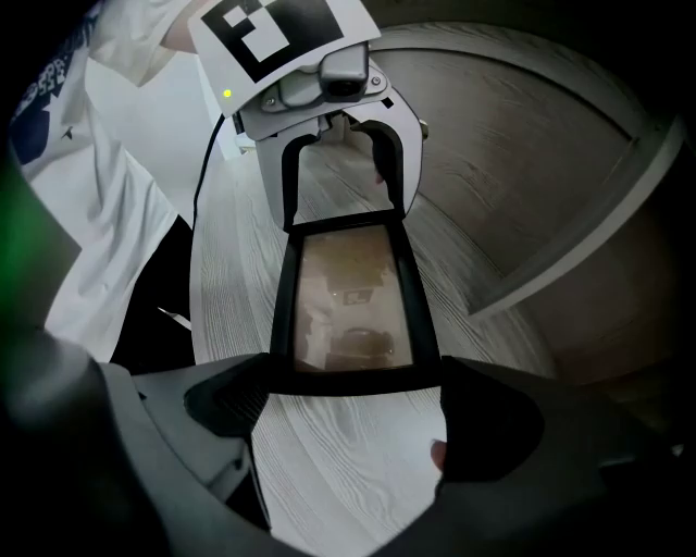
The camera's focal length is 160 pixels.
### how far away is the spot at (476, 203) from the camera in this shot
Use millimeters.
227 mm

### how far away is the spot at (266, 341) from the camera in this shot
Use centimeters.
16.1 cm

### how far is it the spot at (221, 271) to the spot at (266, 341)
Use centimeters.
13.1 cm

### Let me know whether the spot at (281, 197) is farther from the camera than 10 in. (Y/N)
N

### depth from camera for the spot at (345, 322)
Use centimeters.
11.2 cm

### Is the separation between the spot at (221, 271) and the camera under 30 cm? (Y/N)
Y

